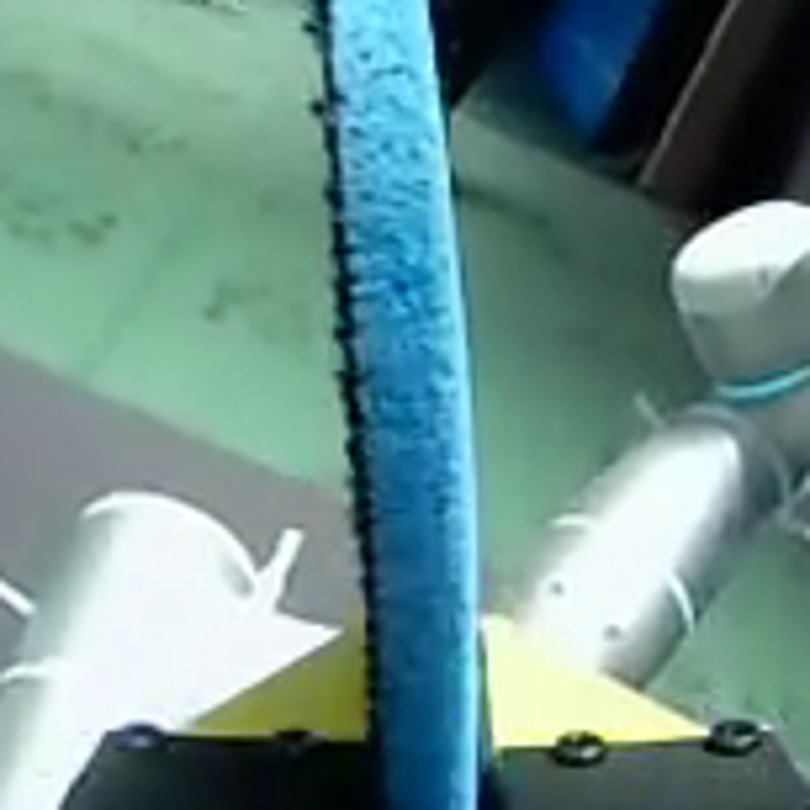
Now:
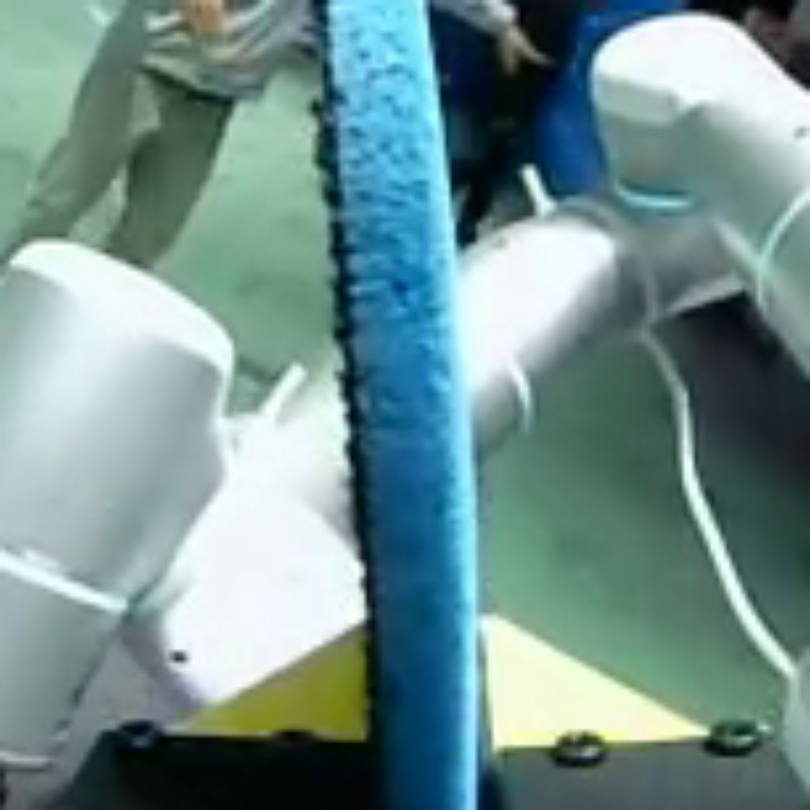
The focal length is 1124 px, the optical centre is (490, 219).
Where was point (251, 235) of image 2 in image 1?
[265, 153]
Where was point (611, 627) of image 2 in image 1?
hidden
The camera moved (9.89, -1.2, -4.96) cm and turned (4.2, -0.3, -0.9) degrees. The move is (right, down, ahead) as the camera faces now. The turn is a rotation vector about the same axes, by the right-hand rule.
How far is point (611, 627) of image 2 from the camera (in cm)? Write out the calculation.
Match in image 1: hidden, so can't triangulate
Estimated depth ≈ 277.0 cm
